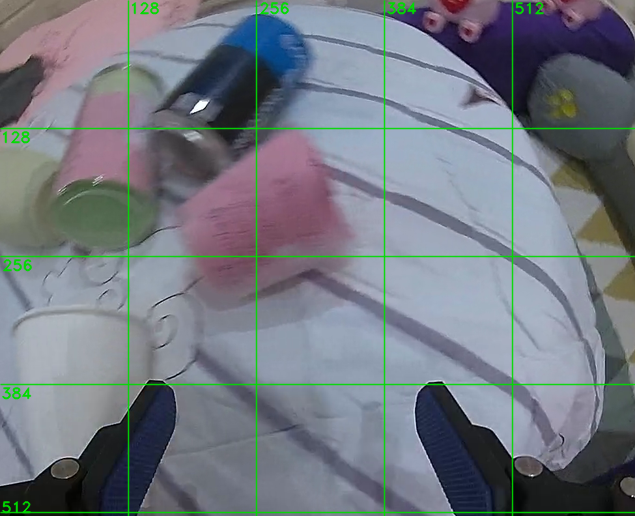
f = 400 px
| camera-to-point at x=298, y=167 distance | 6 inches. |
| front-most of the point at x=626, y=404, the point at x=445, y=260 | The point at x=445, y=260. |
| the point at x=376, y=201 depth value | 8 inches. |
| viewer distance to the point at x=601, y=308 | 18 inches. |
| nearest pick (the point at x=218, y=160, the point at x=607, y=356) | The point at x=218, y=160. |
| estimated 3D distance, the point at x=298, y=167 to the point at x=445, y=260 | 3 inches. |
